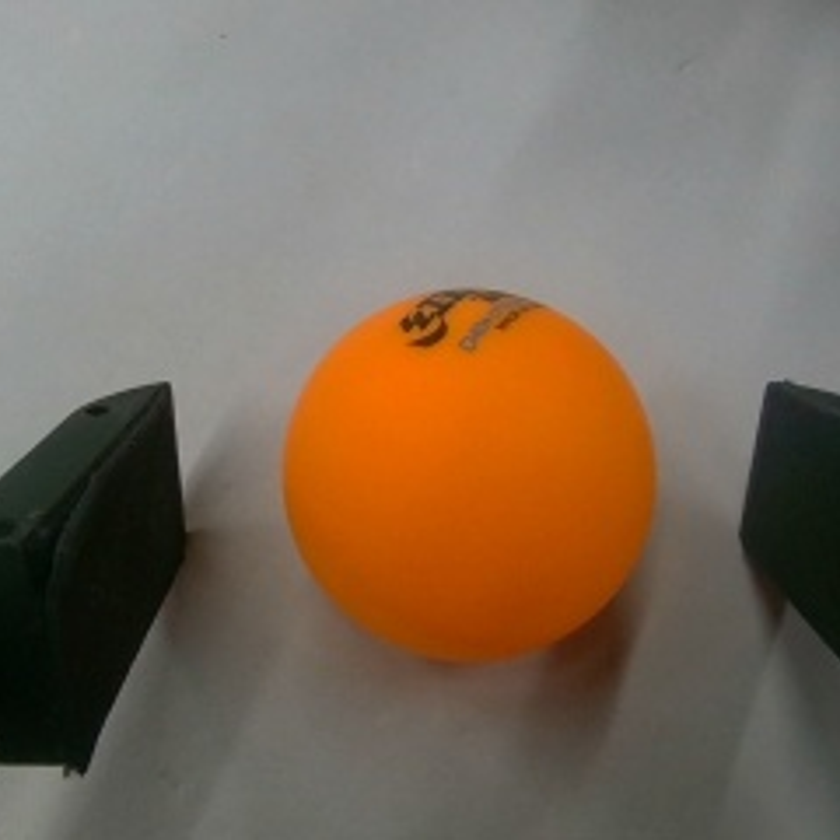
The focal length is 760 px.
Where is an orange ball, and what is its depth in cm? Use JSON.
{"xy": [470, 477], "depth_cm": 6.6}
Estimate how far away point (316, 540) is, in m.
0.074
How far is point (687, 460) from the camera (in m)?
0.106
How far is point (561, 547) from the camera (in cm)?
6.8
